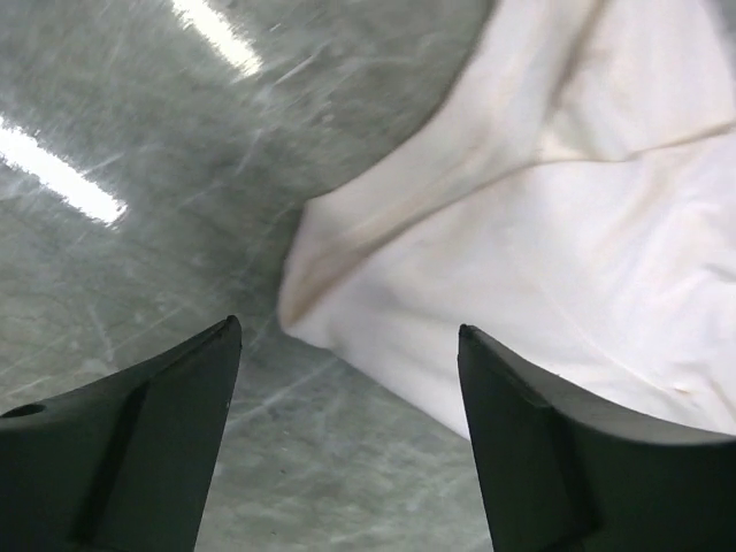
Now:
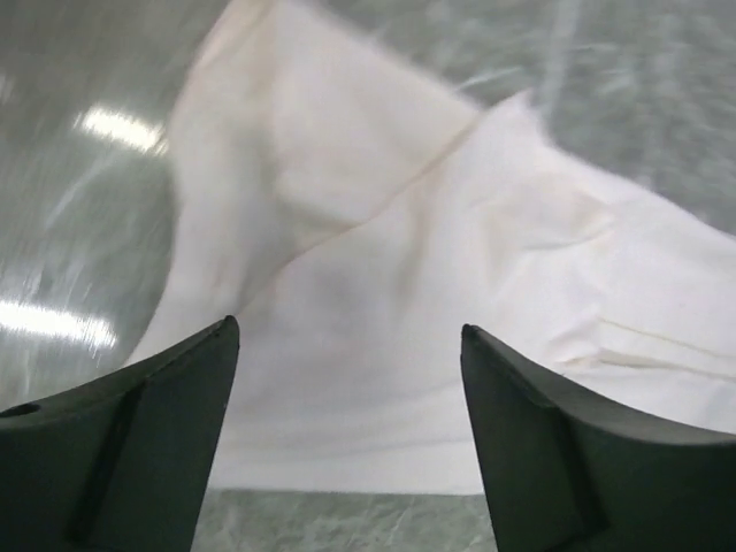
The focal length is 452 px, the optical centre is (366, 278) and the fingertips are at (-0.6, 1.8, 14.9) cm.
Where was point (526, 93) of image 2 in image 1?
out of view
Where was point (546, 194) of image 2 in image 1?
out of view
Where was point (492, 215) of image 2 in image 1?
[697, 218]
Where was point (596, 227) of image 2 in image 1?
out of view
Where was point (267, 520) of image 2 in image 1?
[363, 421]
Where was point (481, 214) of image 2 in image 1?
[694, 211]
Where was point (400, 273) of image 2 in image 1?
[611, 229]
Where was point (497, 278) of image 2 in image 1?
[670, 281]
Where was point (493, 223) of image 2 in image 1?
[694, 226]
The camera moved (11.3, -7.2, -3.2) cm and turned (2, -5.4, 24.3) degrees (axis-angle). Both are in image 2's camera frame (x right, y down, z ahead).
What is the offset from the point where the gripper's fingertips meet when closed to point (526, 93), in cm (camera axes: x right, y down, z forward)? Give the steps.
In image 1: out of view, so can't triangulate
Depth: about 28.2 cm
Right of the camera: about 10.1 cm
Down from the camera: about -11.7 cm
Offset = (right, down, depth) - fingertips = (10.1, -11.7, 28.2) - (-0.6, 1.8, 14.9) = (10.7, -13.5, 13.3) cm
Between the fingers? no
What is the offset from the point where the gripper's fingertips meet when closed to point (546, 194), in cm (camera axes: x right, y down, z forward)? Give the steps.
In image 1: out of view, so can't triangulate
Depth: about 29.2 cm
Right of the camera: about 11.8 cm
Down from the camera: about -5.5 cm
Offset = (right, down, depth) - fingertips = (11.8, -5.5, 29.2) - (-0.6, 1.8, 14.9) = (12.4, -7.3, 14.3) cm
Between the fingers? no
